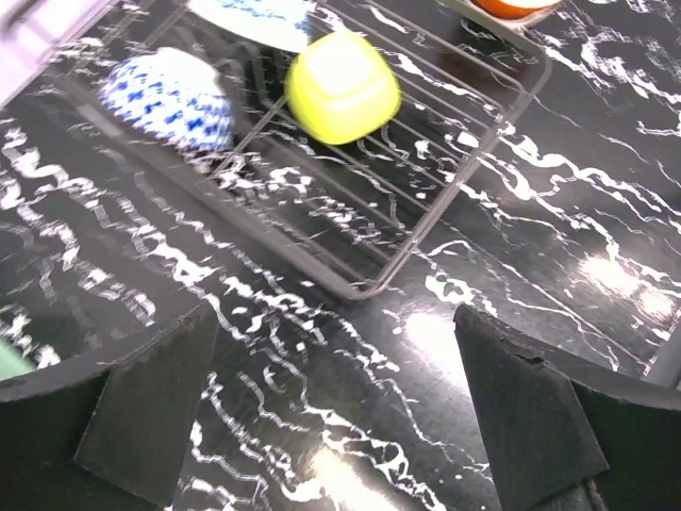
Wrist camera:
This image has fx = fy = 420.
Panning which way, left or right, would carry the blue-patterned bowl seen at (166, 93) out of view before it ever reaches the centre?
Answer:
right
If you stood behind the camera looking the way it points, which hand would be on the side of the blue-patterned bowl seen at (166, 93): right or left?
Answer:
left
